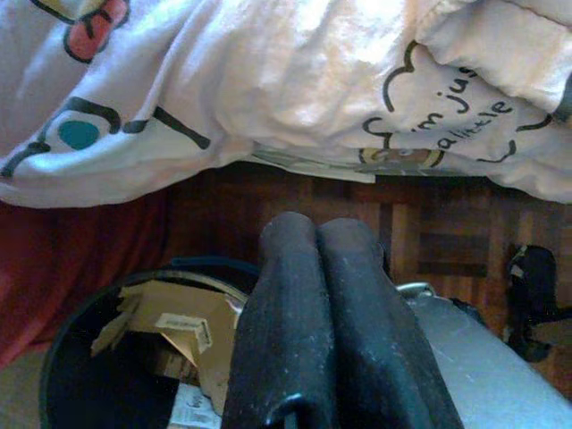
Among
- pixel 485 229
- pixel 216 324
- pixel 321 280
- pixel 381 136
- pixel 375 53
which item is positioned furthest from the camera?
pixel 485 229

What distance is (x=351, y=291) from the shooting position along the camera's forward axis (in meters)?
0.06

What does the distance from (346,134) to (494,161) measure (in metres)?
0.13

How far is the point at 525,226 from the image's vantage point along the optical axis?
65.3 centimetres

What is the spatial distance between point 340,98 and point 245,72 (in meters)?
0.07

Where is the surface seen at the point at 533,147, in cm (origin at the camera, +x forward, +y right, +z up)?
(27.9, 19.5, 5.4)

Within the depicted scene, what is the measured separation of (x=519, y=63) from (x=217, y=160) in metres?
0.25

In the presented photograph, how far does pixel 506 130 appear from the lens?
0.27 metres

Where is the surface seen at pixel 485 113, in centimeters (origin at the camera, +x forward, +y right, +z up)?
(26.1, 14.8, 7.5)

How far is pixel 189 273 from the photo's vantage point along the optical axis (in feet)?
1.38

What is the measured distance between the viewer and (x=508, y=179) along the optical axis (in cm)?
32.6

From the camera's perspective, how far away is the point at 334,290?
0.07 m

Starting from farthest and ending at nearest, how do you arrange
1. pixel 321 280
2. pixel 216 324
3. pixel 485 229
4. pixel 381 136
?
1. pixel 485 229
2. pixel 216 324
3. pixel 381 136
4. pixel 321 280

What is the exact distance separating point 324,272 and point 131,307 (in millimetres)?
463

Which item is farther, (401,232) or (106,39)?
(401,232)

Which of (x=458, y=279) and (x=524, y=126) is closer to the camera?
(x=524, y=126)

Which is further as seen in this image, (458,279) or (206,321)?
(458,279)

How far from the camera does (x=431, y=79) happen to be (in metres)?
0.25

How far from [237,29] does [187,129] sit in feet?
0.28

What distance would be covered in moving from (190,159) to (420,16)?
208mm

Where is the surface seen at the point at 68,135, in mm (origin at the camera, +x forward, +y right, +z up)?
(286, -171, 65)

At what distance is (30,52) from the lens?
0.873ft

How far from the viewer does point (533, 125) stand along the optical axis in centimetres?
26.1
